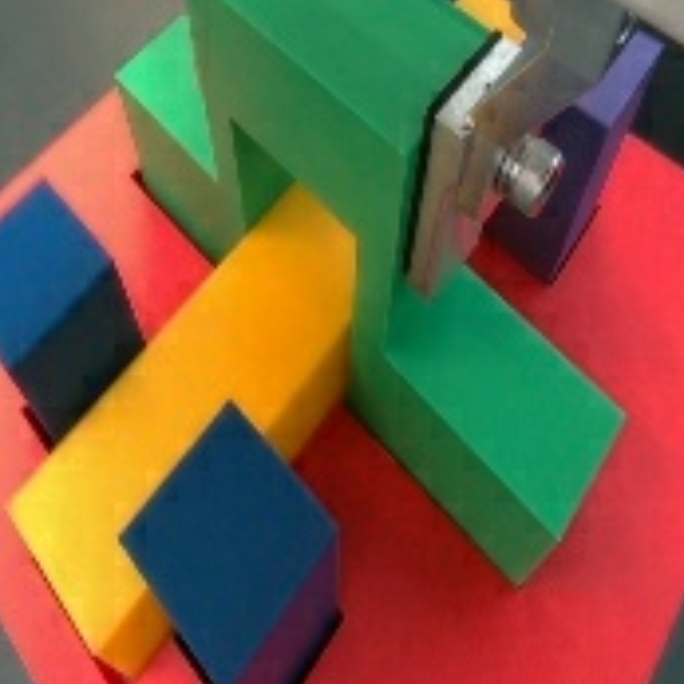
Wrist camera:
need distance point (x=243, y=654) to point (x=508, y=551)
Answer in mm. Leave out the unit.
78
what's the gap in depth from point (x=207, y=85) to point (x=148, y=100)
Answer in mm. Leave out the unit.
38
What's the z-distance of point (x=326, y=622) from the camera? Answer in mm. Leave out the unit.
156
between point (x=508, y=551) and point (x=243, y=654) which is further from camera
point (x=508, y=551)
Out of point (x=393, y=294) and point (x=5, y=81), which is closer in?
point (x=393, y=294)
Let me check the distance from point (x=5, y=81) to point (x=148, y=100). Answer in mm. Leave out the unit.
180
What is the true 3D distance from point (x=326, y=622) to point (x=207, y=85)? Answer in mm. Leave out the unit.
104
